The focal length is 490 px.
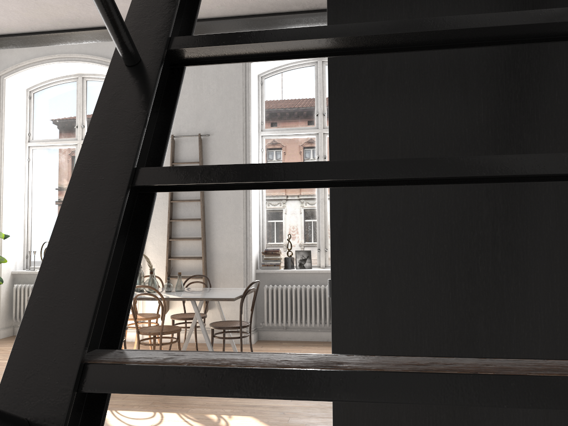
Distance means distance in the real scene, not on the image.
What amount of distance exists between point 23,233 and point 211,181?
7.92 m

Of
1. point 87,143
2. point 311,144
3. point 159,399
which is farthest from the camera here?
point 311,144

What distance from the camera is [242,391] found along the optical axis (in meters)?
0.46

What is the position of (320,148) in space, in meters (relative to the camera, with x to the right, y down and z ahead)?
(0.52, -0.96, 6.89)

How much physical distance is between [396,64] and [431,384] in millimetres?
908

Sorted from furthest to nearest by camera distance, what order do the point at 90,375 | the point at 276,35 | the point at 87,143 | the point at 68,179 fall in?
1. the point at 68,179
2. the point at 276,35
3. the point at 87,143
4. the point at 90,375

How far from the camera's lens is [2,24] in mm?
2566

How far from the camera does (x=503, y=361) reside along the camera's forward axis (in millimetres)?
485

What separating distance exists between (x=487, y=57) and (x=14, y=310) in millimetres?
7530

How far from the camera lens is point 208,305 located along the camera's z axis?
6.54 metres

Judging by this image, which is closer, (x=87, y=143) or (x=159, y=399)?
(x=87, y=143)

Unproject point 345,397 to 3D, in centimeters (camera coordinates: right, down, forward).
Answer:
(6, 16, 44)

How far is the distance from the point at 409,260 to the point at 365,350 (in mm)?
235

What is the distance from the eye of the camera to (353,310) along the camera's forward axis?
1159mm

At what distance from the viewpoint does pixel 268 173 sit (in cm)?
58

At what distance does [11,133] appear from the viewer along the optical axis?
7275 mm

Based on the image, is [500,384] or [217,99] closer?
[500,384]

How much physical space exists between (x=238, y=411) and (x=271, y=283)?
9.67ft

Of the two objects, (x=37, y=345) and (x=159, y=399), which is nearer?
(x=37, y=345)

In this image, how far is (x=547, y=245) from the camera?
1.11 meters

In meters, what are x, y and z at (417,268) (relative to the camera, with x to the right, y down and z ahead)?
(0.31, 0.12, 1.14)

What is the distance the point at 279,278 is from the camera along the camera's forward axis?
669 cm

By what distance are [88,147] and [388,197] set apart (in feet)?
2.39
